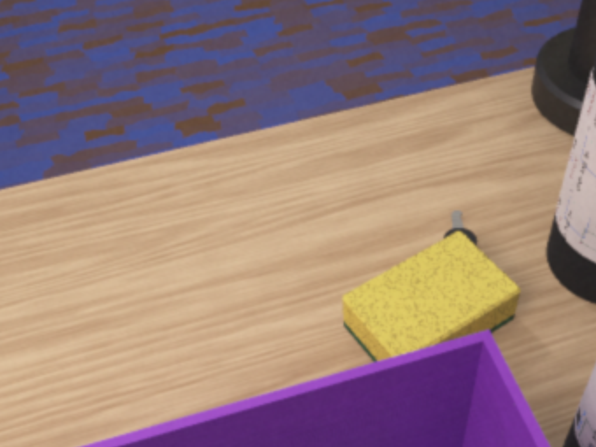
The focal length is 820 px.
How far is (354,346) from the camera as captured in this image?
1.747 feet

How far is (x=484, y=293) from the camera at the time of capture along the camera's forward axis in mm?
513

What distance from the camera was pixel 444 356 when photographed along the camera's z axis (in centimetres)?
38.7

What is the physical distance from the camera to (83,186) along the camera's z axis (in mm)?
649

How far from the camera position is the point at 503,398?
0.377 metres
